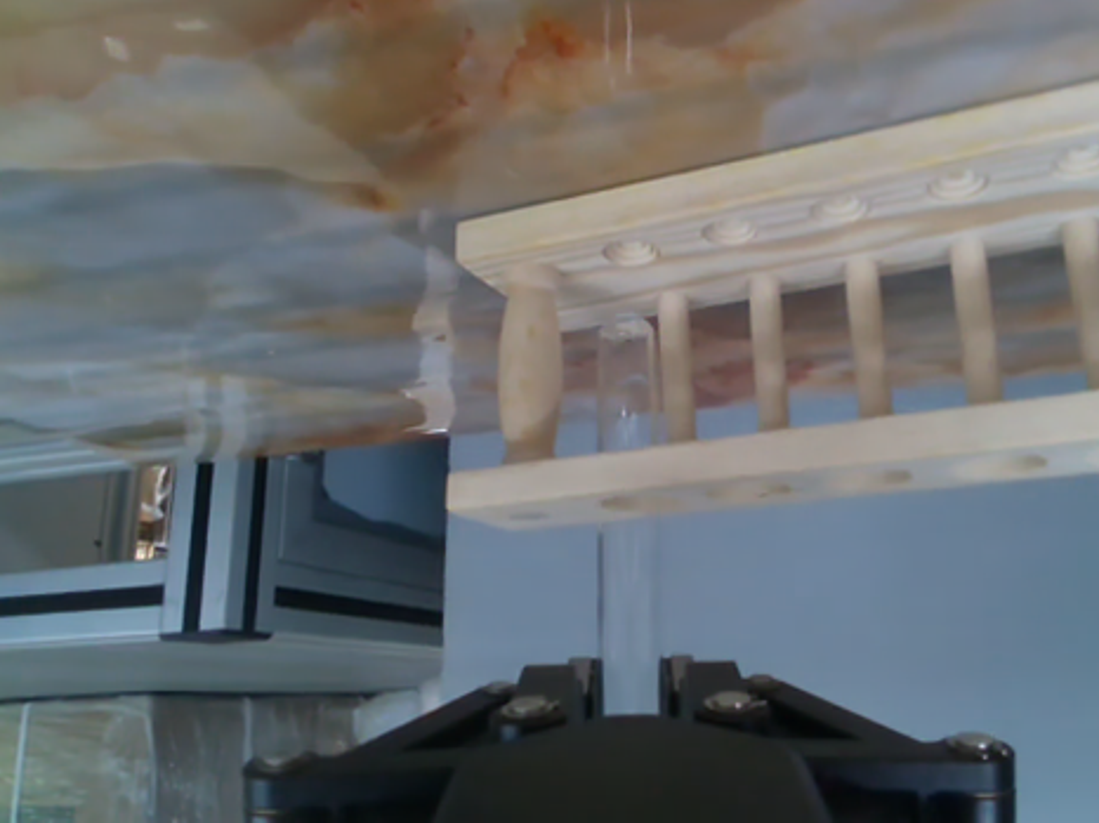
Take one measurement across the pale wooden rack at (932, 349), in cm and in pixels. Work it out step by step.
Real span ≈ 8.7 cm
Edge pixels: (907, 126), (948, 487)
Span in the image = √((948 − 907)² + (487 − 126)²) = 363 px
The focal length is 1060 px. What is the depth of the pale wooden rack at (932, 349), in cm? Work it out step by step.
Distance = focal length × real span ÷ span in the image = 1060 × 8.7 ÷ 363 = 25.4 cm
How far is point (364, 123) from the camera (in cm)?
25.3
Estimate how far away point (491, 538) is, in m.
0.68
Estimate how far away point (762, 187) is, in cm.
27.0
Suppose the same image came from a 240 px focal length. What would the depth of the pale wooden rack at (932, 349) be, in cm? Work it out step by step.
Distance = focal length × real span ÷ span in the image = 240 × 8.7 ÷ 363 = 5.8 cm
